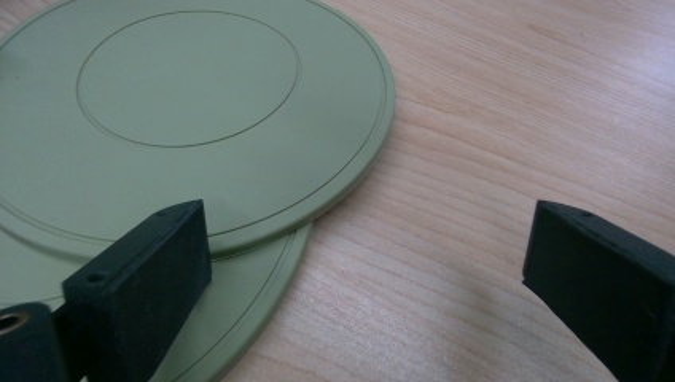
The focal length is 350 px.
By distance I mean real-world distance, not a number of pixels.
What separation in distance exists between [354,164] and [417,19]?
12.7 cm

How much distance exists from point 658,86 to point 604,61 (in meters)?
0.027

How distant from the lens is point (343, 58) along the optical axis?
140mm

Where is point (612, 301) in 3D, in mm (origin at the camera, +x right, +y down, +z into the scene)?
(52, 21, 64)

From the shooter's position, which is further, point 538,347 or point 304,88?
point 304,88

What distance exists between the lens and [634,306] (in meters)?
0.060

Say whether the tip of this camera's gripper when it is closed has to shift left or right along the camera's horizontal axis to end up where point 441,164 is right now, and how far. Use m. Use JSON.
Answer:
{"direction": "right", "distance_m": 0.033}

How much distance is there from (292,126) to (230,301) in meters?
0.057

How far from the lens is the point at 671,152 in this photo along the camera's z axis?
150mm

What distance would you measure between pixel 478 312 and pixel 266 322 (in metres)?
0.065

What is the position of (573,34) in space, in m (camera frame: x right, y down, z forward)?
(0.133, -0.088, 0.193)

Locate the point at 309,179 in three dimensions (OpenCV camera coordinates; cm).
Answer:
(-0.8, -0.4, 10.6)

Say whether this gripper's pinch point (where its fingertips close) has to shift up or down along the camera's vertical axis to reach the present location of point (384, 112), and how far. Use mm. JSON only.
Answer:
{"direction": "up", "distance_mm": 34}

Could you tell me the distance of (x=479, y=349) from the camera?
0.103 meters

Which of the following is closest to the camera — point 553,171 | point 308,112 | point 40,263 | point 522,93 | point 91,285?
point 91,285

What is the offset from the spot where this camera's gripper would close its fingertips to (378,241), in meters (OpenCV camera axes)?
(0.005, 0.011, 0.006)

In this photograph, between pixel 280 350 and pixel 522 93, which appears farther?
pixel 522 93

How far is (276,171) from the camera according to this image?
0.350 ft

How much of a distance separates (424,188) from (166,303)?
0.310ft

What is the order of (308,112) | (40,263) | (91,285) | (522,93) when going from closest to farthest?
(91,285)
(40,263)
(308,112)
(522,93)

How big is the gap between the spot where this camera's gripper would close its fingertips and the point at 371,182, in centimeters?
2.2

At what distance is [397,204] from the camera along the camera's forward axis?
0.127 m

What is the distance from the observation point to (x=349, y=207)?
125 millimetres

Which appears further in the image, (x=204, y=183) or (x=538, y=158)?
(x=538, y=158)

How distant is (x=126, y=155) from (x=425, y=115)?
0.115 m

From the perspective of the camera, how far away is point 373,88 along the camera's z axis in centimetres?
13.0

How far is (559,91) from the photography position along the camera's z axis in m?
0.166
